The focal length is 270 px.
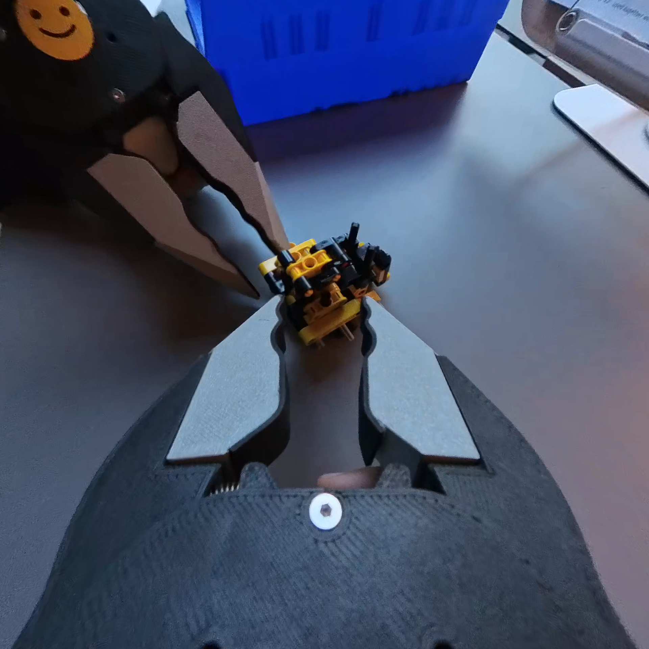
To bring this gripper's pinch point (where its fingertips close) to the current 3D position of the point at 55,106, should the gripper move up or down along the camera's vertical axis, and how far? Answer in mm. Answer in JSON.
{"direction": "up", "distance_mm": 83}

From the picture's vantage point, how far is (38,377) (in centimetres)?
17.0

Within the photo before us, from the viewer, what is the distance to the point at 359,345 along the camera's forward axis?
0.583ft

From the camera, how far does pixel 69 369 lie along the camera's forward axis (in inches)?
6.78

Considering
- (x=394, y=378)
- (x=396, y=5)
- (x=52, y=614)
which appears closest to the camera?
(x=52, y=614)

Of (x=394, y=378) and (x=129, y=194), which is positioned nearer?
(x=394, y=378)

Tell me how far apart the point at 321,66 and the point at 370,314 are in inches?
10.69

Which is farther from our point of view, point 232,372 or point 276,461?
point 276,461

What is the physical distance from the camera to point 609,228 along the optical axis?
0.22 meters

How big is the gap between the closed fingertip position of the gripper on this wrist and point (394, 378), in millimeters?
78

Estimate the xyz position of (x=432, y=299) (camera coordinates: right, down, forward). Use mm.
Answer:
(76, -18, 192)

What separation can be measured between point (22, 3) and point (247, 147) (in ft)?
0.32

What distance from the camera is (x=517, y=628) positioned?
3.8 centimetres

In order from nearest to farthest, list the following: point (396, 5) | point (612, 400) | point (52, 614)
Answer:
point (52, 614) < point (612, 400) < point (396, 5)

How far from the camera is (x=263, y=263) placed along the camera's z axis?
160mm

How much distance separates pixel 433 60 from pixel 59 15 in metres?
0.31

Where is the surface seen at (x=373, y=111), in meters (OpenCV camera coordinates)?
(0.052, -0.229, 0.292)

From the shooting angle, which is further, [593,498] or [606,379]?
[606,379]

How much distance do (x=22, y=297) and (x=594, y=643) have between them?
0.30 m

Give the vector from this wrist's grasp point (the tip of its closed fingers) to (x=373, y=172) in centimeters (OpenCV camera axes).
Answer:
(4.5, -12.6, 9.7)

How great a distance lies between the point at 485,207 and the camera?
0.755 ft

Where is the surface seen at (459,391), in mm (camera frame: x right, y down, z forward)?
(40, 20, 80)

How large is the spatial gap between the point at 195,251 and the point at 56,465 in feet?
0.46

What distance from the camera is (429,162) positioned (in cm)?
25.5

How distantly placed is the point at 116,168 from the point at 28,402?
148mm

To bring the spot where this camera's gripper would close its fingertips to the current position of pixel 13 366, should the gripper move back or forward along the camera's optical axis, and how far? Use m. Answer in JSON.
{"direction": "forward", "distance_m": 0.020}

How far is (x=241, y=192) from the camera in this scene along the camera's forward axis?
0.15m
